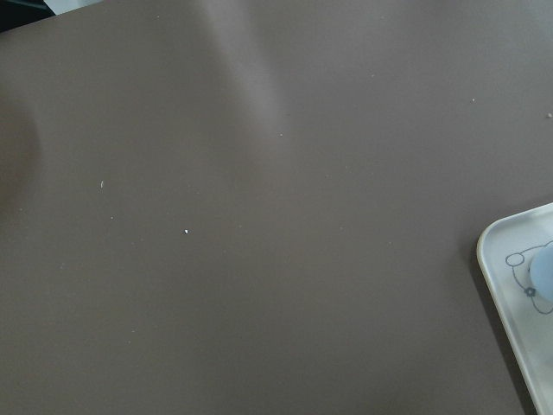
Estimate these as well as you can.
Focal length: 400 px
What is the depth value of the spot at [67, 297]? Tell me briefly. It's roughly 39.0 cm from the lens.
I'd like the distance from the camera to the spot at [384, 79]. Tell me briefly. Somewhere near 42.2 cm.
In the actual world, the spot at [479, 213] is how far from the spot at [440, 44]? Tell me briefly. Just about 18.4 cm.
